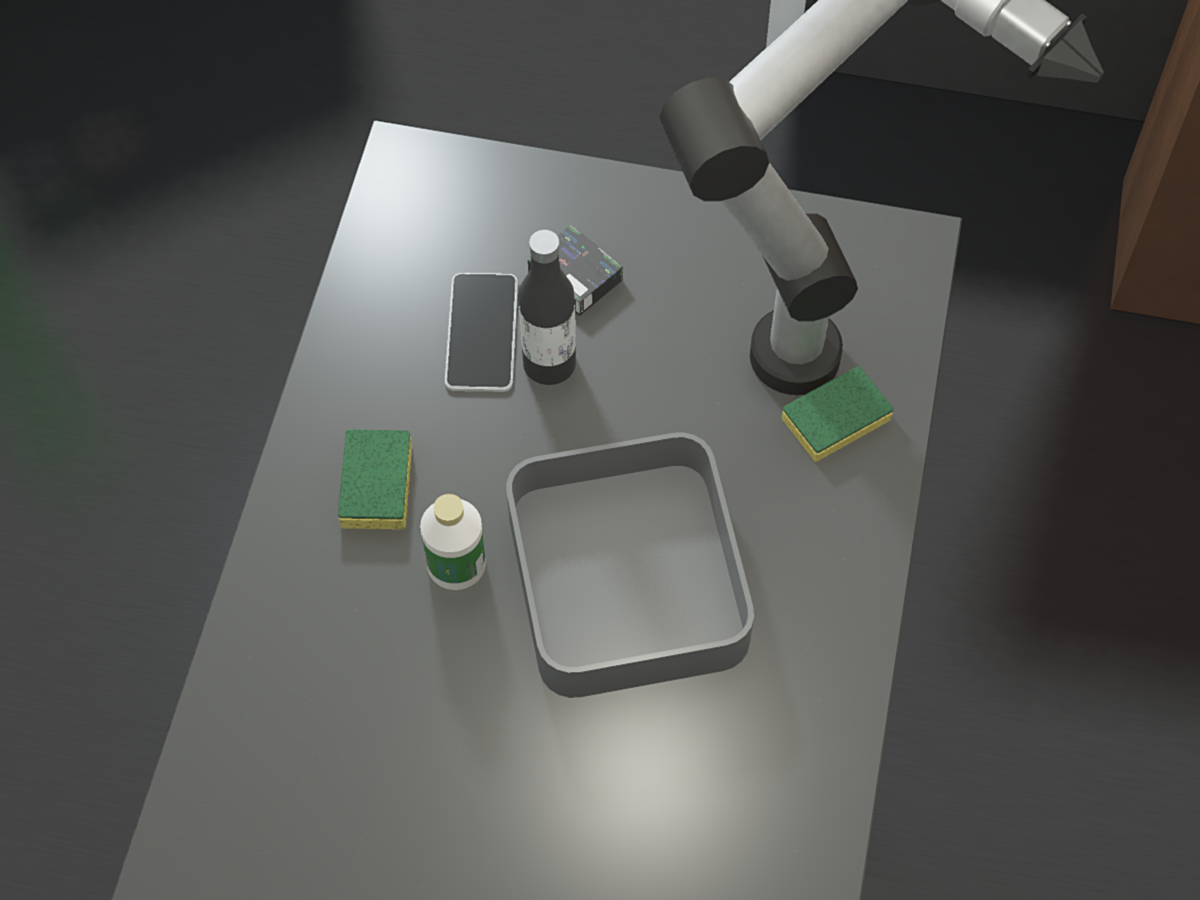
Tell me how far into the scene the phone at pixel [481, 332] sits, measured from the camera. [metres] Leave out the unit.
2.28

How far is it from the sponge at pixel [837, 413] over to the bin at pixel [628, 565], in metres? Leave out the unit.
0.29

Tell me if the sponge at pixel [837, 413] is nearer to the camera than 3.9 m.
yes

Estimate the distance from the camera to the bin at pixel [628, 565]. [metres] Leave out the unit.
2.14

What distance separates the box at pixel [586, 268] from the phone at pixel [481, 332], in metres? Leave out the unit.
0.14

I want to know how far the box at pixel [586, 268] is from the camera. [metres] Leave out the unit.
2.30

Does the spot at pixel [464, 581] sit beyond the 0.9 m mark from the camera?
yes

